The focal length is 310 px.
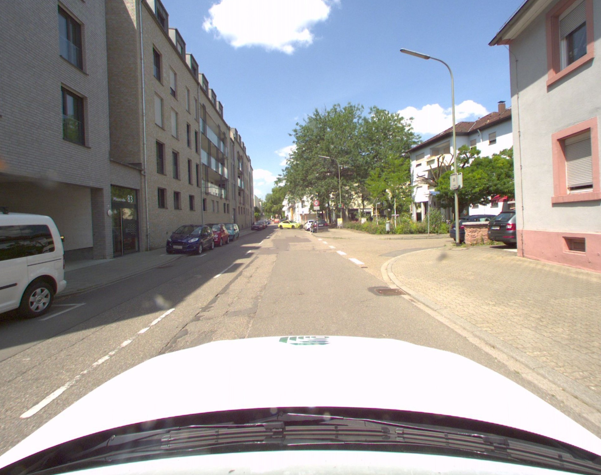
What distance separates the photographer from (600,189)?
6.53 metres

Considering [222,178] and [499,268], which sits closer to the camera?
[499,268]

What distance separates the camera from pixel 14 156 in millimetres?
8782

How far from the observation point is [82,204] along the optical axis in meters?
13.0

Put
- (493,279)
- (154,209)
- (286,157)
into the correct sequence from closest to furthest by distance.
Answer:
1. (493,279)
2. (154,209)
3. (286,157)

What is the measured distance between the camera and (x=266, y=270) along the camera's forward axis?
9.30 meters

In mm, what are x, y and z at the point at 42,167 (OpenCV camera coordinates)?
(-8288, -2232, 9762)

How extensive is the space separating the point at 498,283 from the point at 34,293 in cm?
879

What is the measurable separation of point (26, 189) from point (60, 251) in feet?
32.8

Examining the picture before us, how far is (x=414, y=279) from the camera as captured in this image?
7341 mm

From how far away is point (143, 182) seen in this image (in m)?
16.7

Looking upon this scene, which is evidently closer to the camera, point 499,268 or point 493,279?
point 493,279

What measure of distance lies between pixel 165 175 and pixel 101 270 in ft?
34.0

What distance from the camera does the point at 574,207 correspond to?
729 centimetres

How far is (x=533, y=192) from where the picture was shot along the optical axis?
28.6 feet

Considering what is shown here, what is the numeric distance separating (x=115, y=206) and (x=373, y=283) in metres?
12.8

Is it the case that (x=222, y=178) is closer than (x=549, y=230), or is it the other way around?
(x=549, y=230)

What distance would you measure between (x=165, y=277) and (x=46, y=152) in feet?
19.5

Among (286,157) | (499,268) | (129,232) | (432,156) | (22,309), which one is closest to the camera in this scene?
(22,309)

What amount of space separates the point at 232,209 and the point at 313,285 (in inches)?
1467

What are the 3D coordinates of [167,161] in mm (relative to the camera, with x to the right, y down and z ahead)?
(-8745, -4904, 19898)

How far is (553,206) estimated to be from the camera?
800cm

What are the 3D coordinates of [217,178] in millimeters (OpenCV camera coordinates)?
(-10514, -7448, 38431)
